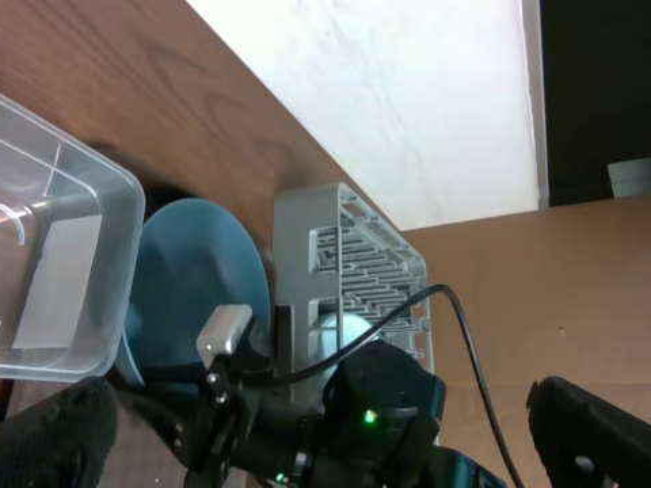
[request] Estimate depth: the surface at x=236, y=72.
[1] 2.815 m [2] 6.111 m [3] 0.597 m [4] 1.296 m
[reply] 3
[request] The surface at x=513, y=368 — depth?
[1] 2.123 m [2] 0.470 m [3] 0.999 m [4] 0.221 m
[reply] 3
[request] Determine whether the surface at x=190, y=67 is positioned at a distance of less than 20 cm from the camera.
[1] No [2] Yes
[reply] 1
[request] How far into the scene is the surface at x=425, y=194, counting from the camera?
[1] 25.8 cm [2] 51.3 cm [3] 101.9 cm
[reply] 3
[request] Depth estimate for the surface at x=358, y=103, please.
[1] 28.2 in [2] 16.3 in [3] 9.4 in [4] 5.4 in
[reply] 1
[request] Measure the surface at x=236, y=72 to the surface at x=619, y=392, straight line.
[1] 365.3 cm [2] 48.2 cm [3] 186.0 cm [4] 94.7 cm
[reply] 4
